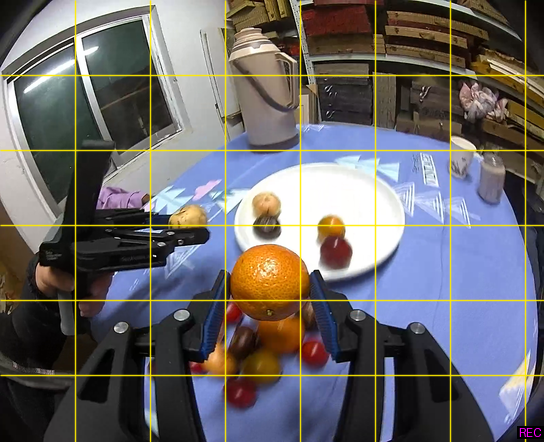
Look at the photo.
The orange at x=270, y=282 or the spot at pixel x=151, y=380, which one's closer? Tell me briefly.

The orange at x=270, y=282 is nearer.

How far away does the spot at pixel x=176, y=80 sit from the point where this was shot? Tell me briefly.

It's about 1119 millimeters away.

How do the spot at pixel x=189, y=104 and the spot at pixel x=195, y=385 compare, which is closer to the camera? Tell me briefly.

The spot at pixel x=195, y=385 is nearer.

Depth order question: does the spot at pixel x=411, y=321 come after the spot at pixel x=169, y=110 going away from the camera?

No

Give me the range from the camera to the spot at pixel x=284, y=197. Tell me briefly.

380 millimeters from the camera.

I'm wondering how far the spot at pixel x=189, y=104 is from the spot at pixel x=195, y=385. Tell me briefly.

I get 1610 millimeters.

